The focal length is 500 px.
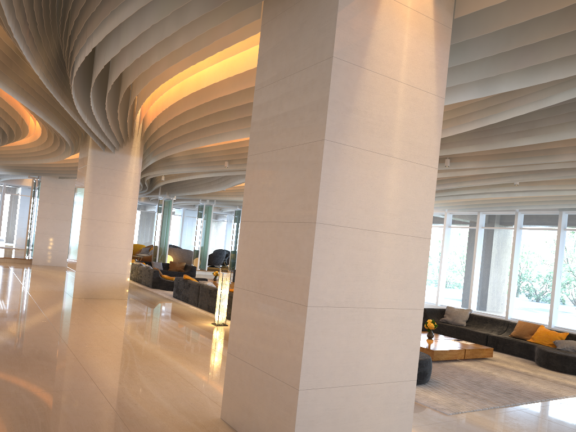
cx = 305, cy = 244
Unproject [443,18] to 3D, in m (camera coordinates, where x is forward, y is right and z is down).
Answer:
(4.36, 1.21, -1.98)

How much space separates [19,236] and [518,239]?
78.7ft

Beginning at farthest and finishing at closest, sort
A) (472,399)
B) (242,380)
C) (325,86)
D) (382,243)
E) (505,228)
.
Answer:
(505,228) > (472,399) > (242,380) > (382,243) > (325,86)

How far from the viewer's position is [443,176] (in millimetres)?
10554

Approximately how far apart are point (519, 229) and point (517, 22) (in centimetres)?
1217

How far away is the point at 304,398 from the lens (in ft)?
12.2

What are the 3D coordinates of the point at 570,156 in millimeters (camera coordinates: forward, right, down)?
(7827, 4155, -1383)

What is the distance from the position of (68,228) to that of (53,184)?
6.01 feet

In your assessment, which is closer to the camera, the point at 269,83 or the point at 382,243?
the point at 382,243

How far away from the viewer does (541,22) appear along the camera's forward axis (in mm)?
4304

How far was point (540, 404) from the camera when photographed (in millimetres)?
6434

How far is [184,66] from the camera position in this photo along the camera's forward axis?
6.73 m

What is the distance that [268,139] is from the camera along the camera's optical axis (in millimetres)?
4448

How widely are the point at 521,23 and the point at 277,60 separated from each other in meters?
2.21

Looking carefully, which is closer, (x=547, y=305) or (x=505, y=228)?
(x=547, y=305)

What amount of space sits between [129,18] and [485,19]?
11.5ft

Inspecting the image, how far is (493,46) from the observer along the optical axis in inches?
184

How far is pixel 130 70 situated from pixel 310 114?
14.3ft

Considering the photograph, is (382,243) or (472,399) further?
(472,399)

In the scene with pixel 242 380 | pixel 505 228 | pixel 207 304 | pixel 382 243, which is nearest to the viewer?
pixel 382 243

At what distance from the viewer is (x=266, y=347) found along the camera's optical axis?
13.6 ft

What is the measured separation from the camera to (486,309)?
16.1 m

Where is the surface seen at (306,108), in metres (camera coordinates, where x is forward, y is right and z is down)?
(3.97, 0.01, -1.08)
